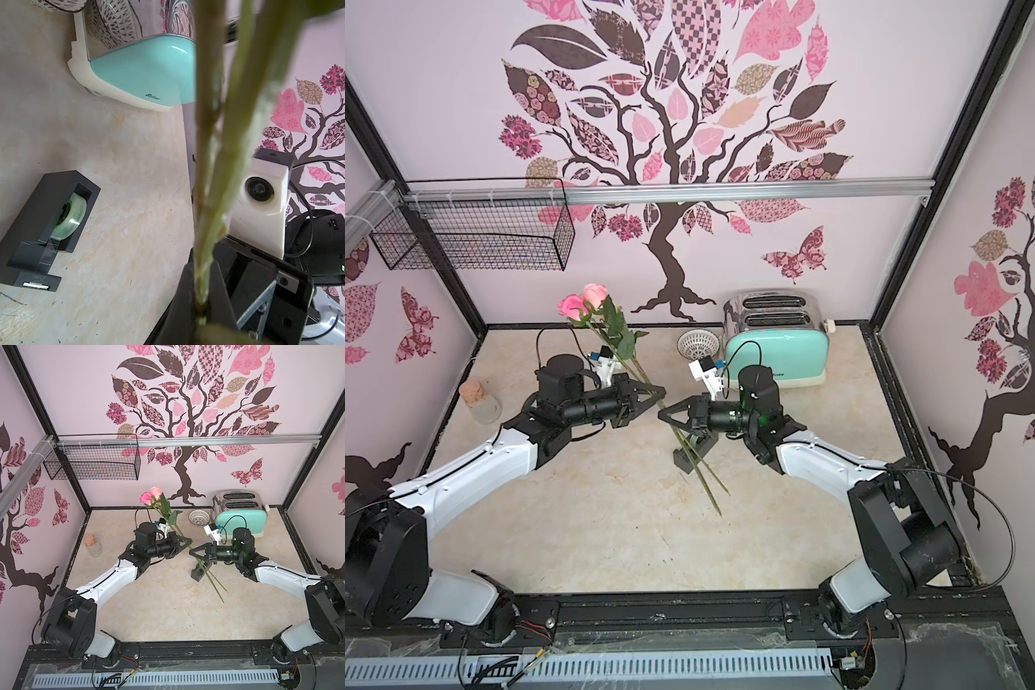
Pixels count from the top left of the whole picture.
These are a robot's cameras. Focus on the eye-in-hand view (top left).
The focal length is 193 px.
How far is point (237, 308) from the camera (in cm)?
11.5
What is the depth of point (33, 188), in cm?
23.3
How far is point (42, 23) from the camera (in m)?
0.258
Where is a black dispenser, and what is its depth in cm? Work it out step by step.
Pixel: (38, 233)
Edge pixels: (16, 217), (69, 252)
Span in the image = √((69 - 16)² + (252 - 217)²) = 64 px
Real span ≈ 6.9 cm
Distance from the camera = focal length × real span / span in the image = 193 × 6.9 / 64 = 20.8 cm
